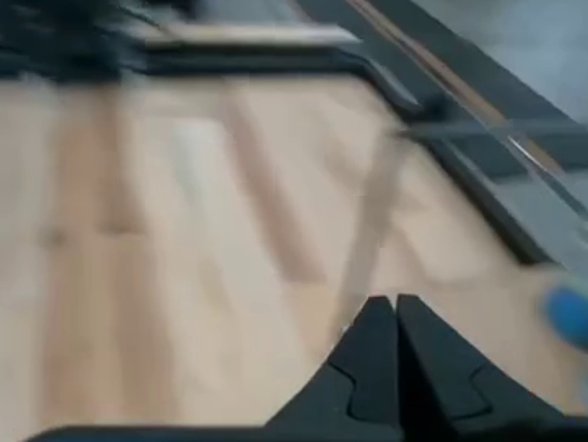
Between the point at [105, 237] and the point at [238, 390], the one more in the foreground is the point at [238, 390].
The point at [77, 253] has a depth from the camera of 433 mm.
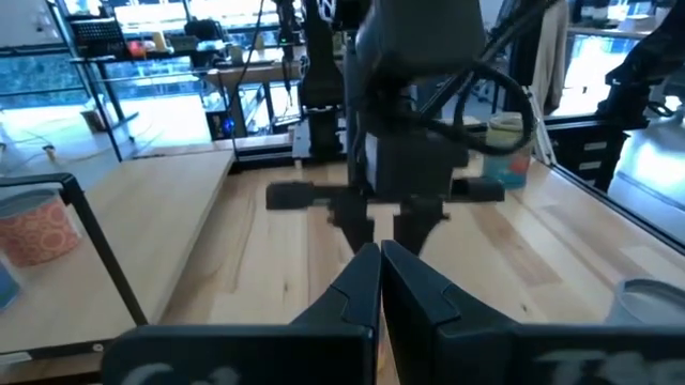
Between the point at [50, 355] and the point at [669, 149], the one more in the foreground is the point at [50, 355].
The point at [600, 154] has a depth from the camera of 705 mm.
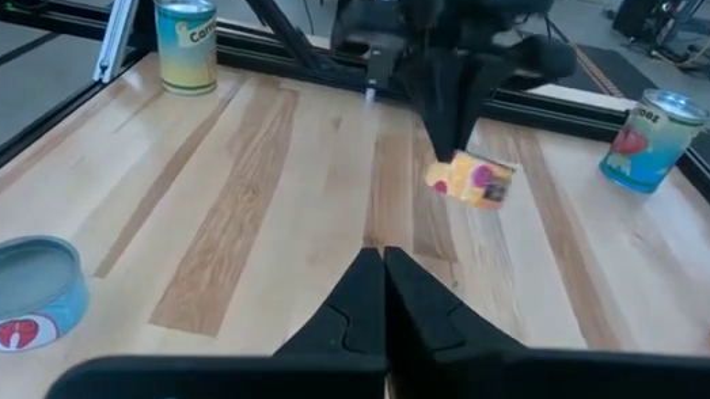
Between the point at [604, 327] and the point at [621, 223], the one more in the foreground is the point at [604, 327].
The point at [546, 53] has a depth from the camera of 337 mm.
